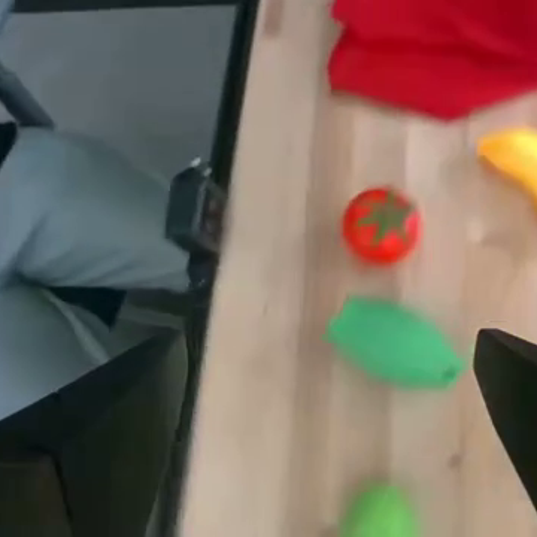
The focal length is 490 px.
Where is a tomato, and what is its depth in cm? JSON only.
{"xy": [382, 218], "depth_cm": 32.6}
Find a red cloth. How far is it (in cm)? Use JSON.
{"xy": [439, 57], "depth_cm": 39.5}
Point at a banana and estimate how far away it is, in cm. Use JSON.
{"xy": [521, 149], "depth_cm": 34.4}
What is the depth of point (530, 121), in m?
0.379
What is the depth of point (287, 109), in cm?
41.7
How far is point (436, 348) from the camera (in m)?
0.304
